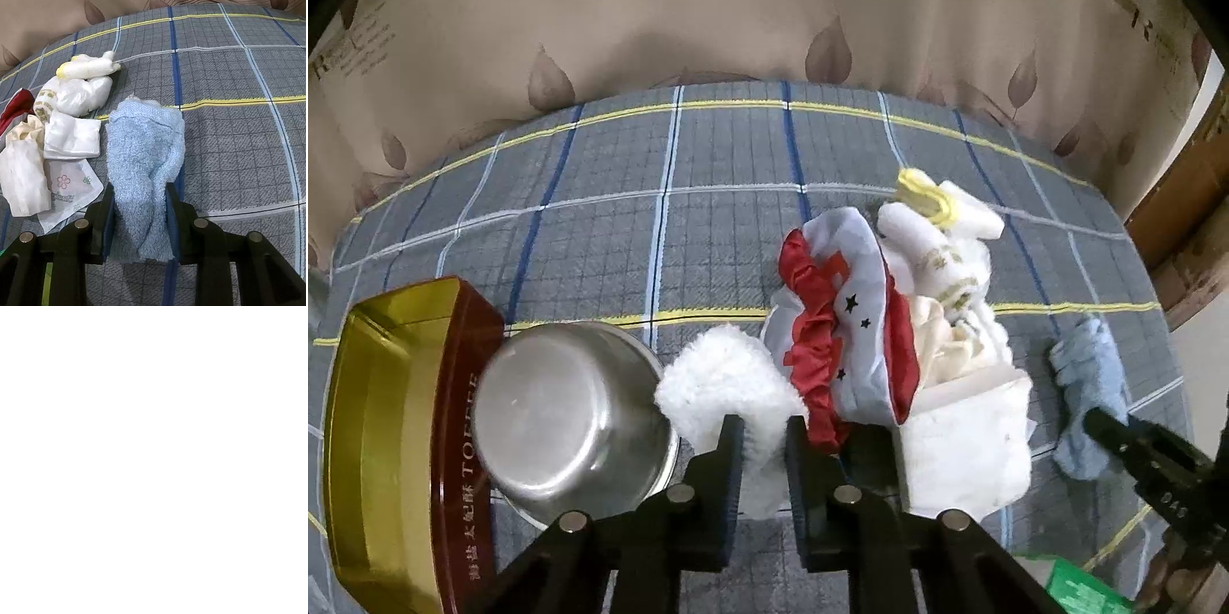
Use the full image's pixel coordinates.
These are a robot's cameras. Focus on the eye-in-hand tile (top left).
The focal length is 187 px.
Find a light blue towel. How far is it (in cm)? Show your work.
Position in the image: (146, 147)
Endpoints: (107, 179), (175, 178)
Apparent size = √((175 − 107)² + (179 − 178)²) = 68 px
True size ≈ 4.3 cm
Distance = focal length × true size ÷ apparent size = 187 × 4.3 ÷ 68 = 11.8 cm
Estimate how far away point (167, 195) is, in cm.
10.4
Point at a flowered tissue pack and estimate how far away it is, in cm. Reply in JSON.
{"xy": [68, 189], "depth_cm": 16.6}
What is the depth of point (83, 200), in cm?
16.3
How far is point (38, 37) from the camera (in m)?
0.368
